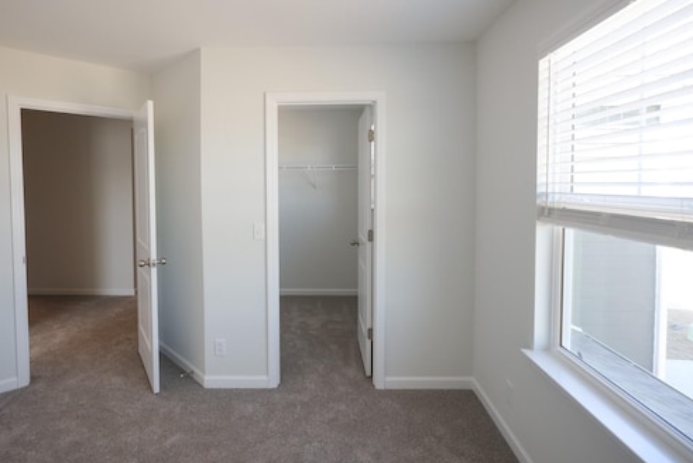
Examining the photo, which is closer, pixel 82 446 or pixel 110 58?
pixel 82 446

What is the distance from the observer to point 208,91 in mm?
2216

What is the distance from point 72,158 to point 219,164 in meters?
3.13

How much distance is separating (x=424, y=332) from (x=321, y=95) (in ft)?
5.77

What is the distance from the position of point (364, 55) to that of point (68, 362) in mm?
3211

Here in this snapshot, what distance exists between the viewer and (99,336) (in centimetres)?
313

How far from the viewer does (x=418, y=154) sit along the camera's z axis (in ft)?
7.70

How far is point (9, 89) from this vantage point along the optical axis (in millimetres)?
2134

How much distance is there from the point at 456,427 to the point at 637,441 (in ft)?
3.60

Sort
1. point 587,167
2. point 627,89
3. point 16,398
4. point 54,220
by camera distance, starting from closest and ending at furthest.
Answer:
point 627,89
point 587,167
point 16,398
point 54,220

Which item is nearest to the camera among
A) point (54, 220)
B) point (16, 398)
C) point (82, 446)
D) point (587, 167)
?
point (587, 167)

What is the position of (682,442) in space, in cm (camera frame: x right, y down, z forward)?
(96, 60, 114)

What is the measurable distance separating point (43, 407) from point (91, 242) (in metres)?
2.63

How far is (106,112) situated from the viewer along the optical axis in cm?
253

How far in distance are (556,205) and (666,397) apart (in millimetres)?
731

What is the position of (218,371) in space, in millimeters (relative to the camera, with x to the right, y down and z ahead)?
(-906, 963, 2446)

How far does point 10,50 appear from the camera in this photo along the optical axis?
2098 millimetres

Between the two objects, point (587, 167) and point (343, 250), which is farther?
point (343, 250)

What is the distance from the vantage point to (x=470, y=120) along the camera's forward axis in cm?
232

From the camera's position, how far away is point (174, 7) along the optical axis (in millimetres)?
1688

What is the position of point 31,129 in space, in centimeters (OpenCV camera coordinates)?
(-391, -127, 396)

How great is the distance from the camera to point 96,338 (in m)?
3.10

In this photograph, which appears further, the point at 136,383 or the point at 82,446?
the point at 136,383
